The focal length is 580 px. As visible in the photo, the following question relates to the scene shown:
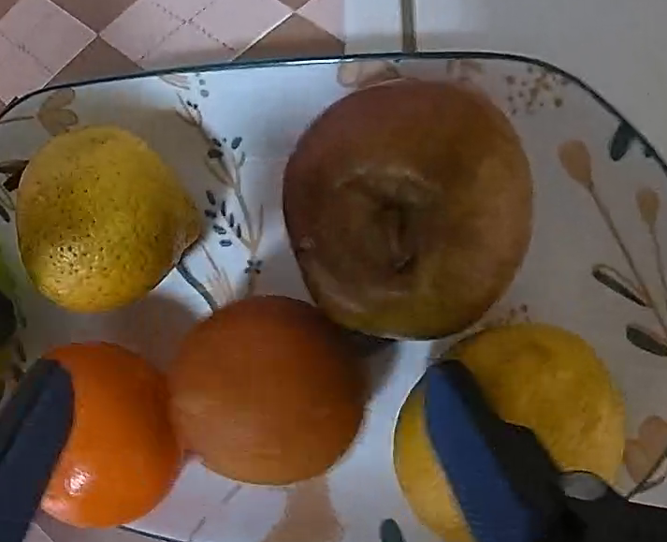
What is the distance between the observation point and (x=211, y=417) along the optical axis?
5.72 inches

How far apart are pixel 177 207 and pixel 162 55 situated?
7.8 cm

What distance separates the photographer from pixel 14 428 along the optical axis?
3.29 inches

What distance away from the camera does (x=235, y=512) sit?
0.604 feet

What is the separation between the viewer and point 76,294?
0.155 meters

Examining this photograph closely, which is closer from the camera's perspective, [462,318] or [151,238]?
[462,318]

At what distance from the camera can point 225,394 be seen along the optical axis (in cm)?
14.6

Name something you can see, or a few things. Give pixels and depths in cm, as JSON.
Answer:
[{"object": "brown pear", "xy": [406, 209], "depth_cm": 12.5}, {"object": "orange", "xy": [266, 391], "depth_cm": 14.5}]

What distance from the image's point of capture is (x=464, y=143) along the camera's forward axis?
0.405 feet

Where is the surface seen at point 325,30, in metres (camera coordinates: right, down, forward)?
(-0.001, -0.084, 0.191)

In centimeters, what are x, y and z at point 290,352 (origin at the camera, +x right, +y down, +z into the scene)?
(-1.1, 2.2, 15.3)

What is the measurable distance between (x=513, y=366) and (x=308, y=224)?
0.058m

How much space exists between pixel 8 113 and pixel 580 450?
0.214m

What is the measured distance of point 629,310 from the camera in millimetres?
162

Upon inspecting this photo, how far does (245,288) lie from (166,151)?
55 millimetres

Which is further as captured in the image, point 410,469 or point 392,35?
point 392,35

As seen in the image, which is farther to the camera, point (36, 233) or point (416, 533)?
point (416, 533)

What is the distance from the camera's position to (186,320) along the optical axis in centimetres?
19.6
